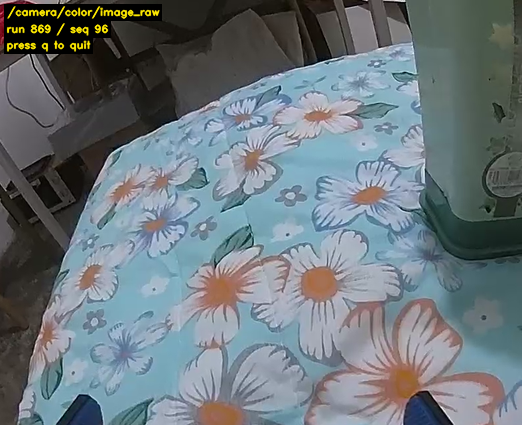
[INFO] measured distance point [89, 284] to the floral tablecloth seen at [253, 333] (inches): 5.7
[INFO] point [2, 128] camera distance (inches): 64.7
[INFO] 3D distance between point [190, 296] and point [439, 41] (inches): 6.7
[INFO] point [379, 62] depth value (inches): 14.0
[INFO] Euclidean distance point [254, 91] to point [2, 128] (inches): 70.2
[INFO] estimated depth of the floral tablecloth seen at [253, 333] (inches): 6.7
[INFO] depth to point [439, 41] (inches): 5.4
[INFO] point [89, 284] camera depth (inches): 10.2
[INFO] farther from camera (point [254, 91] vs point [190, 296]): point [254, 91]
